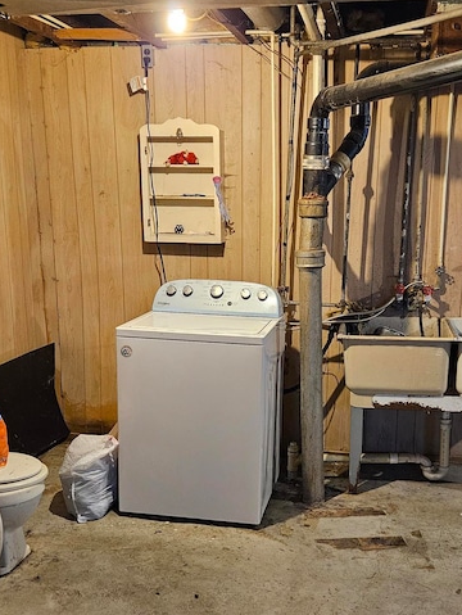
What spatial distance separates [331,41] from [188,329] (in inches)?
53.8

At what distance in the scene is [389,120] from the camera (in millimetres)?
3647

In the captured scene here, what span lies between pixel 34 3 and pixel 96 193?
1997 millimetres

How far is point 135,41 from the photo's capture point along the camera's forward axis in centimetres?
382

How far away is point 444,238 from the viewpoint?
366 centimetres

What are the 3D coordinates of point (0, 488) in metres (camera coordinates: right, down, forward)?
(-0.89, 0.70, 2.66)

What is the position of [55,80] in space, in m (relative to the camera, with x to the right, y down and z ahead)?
(-0.96, -1.24, 4.02)

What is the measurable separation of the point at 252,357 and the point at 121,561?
1029 mm

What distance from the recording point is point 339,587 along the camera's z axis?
8.57 ft

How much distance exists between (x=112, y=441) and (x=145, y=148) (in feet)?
5.27

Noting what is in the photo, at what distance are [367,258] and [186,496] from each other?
1.59 m

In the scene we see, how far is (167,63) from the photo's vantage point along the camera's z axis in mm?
3852

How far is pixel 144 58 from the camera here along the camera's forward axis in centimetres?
384

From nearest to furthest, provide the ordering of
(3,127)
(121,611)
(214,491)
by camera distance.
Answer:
(121,611) < (214,491) < (3,127)

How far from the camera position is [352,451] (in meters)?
3.51

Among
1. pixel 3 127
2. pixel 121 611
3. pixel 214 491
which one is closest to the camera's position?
pixel 121 611

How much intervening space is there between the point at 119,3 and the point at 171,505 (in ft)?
6.91

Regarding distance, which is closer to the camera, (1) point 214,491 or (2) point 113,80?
(1) point 214,491

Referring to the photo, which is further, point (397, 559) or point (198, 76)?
point (198, 76)

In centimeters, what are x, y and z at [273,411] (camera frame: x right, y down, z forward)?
(21, 52, 337)

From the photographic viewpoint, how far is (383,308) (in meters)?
3.52

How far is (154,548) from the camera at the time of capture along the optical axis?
293 centimetres

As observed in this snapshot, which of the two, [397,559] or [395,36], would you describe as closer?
[397,559]
